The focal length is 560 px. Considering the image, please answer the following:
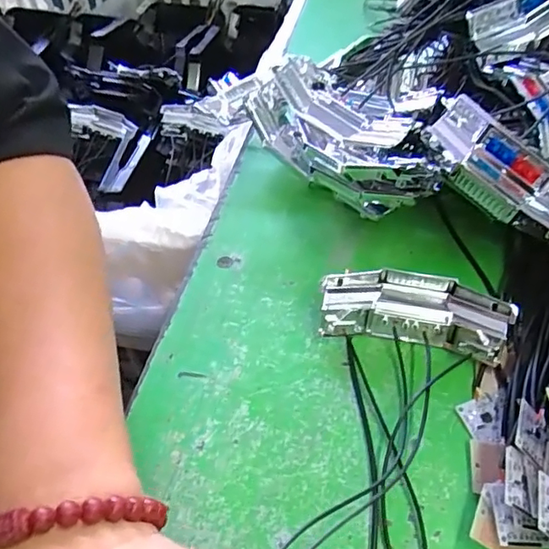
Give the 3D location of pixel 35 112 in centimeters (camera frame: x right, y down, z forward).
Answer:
(-11.1, -7.6, 27.0)

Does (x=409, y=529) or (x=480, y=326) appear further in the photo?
(x=480, y=326)

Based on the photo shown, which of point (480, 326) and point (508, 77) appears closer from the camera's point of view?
point (480, 326)

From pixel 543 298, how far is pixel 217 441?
18.9 centimetres

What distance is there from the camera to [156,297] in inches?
17.73

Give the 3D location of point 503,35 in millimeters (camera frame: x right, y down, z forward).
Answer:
(138, -144, 333)

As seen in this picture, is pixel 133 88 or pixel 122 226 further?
pixel 133 88

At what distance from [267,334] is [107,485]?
130mm

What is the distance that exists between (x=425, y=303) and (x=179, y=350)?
13.6cm

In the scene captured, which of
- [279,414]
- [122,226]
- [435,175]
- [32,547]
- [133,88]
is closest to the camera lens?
[32,547]

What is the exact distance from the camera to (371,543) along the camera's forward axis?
237mm

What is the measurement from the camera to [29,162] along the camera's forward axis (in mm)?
262

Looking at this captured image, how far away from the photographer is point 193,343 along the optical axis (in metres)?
0.306

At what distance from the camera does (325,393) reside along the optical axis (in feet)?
0.932

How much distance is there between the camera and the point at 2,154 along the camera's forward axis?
25.5 centimetres

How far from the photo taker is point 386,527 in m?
0.240

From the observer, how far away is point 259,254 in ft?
1.146

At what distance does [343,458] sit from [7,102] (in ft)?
0.738

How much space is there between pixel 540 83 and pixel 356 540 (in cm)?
27.2

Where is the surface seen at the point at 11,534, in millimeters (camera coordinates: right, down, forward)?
(-82, 81, 176)

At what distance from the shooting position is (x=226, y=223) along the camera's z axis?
1.196 feet

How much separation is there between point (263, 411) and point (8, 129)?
0.577 ft

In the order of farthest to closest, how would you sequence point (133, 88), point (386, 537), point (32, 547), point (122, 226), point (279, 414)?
point (133, 88) → point (122, 226) → point (279, 414) → point (386, 537) → point (32, 547)
